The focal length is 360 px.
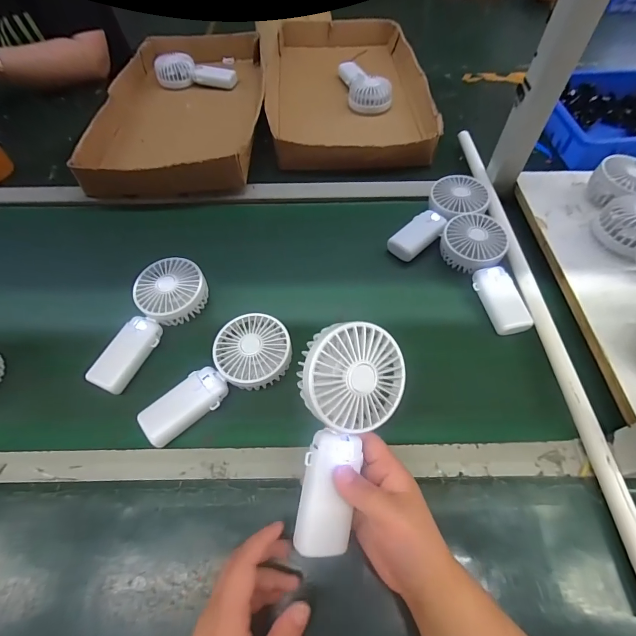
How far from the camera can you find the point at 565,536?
33.8cm

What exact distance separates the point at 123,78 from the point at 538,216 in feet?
2.709

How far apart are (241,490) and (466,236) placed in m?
0.425

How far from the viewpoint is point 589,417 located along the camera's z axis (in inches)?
14.76

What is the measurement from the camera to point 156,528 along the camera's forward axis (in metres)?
0.340

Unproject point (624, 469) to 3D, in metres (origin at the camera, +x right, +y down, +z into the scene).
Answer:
(0.293, 0.145, 0.345)

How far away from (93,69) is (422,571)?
105.3cm

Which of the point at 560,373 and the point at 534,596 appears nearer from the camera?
the point at 534,596

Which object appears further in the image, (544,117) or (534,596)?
(544,117)

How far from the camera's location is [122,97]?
700mm

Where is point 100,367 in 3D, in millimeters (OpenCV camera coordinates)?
(-253, 57, 421)

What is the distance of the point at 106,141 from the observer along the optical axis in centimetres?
63.1

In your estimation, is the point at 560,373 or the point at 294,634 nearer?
the point at 294,634

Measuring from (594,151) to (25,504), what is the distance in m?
0.889

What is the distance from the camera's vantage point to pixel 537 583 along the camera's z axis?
12.66 inches

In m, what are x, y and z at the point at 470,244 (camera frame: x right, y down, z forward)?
(0.208, -0.101, 0.494)

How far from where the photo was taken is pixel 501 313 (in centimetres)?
45.5

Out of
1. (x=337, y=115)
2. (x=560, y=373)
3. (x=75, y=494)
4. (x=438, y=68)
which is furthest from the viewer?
(x=438, y=68)

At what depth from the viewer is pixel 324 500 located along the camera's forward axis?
28.3 centimetres

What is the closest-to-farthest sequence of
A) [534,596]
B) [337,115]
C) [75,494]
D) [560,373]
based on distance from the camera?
[534,596] → [75,494] → [560,373] → [337,115]

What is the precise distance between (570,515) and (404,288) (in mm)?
357

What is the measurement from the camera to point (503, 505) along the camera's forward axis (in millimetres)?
349

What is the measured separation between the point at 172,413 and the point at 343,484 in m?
0.210
